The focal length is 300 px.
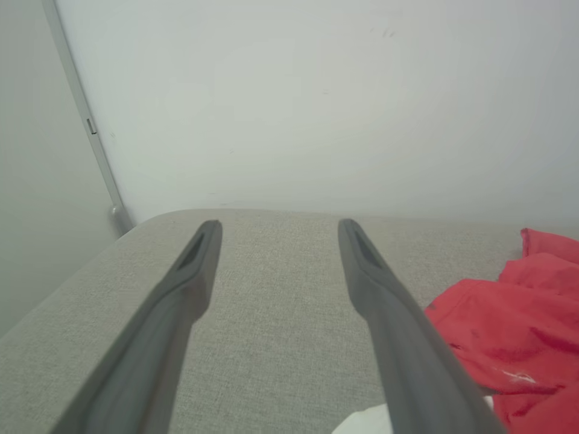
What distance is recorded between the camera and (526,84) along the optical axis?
1.576 feet

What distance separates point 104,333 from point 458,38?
2.104ft

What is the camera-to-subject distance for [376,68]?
519 mm

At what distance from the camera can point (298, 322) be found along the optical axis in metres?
0.269

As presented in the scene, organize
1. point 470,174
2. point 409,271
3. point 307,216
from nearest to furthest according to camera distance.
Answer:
point 409,271, point 307,216, point 470,174

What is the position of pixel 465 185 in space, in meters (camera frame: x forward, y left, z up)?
(0.583, -0.352, 0.064)

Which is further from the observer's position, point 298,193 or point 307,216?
point 298,193

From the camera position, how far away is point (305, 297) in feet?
0.969

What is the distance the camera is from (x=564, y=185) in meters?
0.541

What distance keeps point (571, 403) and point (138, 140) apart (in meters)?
0.807

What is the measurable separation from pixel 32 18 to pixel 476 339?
85.6 centimetres

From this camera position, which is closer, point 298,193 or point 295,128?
point 295,128

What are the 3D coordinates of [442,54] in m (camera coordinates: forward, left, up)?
(0.487, -0.262, 0.278)

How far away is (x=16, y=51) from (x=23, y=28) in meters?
0.049

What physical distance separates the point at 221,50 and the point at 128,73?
22.2 cm

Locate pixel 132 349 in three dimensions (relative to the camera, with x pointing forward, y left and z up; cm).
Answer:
(6.2, 3.3, -2.8)

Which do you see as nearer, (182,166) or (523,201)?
(523,201)

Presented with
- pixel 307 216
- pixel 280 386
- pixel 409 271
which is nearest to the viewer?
pixel 280 386

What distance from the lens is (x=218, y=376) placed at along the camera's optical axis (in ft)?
0.757

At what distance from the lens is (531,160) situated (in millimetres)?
535

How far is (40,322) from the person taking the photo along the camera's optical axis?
12.01 inches

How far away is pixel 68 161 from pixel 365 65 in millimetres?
657

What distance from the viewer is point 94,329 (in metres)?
0.282
